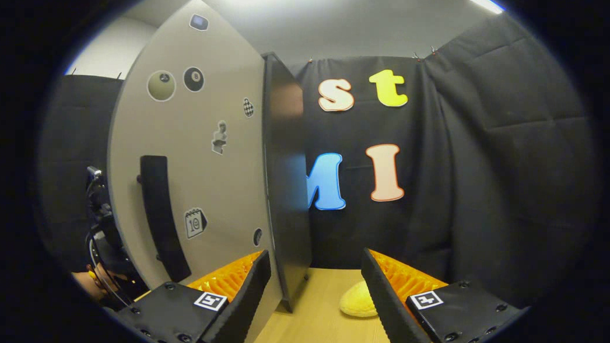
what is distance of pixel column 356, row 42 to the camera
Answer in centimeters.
100.8 centimeters
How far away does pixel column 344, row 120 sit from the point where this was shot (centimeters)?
93.8 centimeters
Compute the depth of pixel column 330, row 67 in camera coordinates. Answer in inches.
39.8 inches
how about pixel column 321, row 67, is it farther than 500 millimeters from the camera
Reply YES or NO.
YES
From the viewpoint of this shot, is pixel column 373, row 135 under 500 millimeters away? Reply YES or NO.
NO
